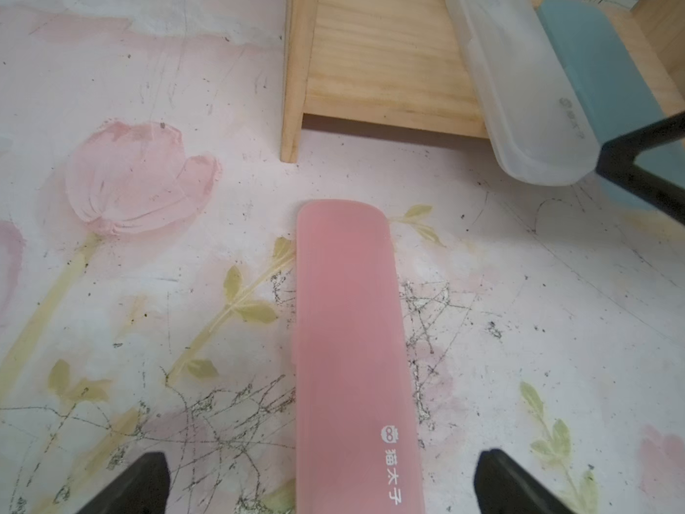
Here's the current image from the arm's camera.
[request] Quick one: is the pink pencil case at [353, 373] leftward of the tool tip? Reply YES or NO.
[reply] NO
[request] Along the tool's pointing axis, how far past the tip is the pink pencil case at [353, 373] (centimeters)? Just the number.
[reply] 10.2
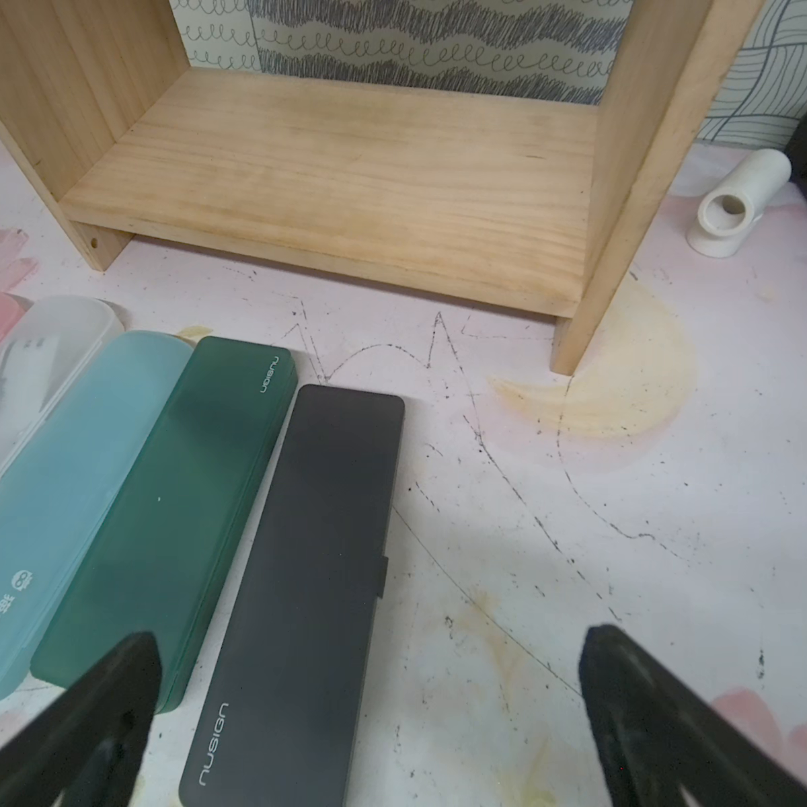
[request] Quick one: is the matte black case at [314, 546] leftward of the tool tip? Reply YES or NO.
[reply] YES
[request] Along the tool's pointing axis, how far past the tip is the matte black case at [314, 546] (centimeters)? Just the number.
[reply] 11.5
